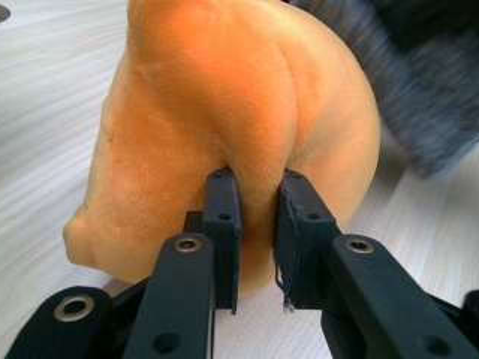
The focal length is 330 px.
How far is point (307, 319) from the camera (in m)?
0.161
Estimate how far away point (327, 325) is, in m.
0.074
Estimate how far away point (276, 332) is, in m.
0.154
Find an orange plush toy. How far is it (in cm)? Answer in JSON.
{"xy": [240, 93], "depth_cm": 9.0}
